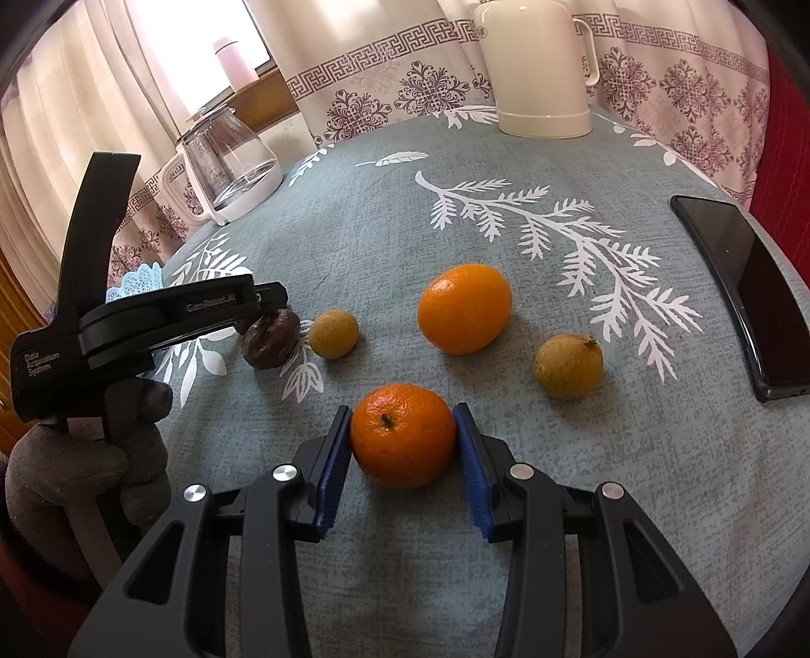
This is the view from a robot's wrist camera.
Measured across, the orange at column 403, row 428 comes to 3.6 cm.
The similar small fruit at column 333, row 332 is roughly 2.7 cm across.
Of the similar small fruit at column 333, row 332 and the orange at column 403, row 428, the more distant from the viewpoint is the similar small fruit.
